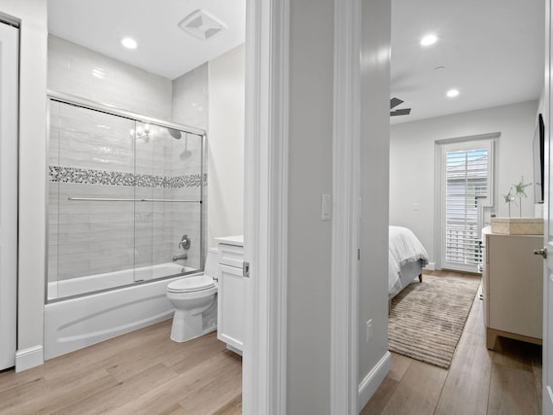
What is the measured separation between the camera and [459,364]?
2068 mm

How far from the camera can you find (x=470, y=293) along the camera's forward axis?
375cm

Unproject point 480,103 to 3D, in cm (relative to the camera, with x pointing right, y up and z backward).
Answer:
(295, 151, -440)

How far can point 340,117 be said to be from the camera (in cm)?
129

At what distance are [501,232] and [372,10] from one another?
1.80 m

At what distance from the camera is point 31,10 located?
1.85 m

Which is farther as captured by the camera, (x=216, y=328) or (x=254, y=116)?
(x=216, y=328)

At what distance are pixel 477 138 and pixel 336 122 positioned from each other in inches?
179

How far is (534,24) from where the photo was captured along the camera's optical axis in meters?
2.53

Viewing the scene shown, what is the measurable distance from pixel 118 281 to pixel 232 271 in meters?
1.52

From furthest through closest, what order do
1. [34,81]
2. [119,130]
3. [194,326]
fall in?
[119,130]
[194,326]
[34,81]

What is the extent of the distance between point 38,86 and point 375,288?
2.52 meters

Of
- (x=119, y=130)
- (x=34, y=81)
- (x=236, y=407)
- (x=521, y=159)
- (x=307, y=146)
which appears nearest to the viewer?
(x=307, y=146)

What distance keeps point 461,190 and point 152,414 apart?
17.0 ft

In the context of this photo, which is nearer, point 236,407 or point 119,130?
point 236,407

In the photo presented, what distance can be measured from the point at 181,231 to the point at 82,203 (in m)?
1.01

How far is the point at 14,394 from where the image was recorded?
1.59m

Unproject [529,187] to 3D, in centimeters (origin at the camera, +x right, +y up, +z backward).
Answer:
(348, 28, -422)

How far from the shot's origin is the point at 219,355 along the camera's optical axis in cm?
210

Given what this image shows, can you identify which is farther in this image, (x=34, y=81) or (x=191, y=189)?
(x=191, y=189)

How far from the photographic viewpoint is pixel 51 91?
6.98 ft

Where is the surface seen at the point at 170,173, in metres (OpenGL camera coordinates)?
(-1.24, 0.40, -3.38)

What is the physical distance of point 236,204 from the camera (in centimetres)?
308
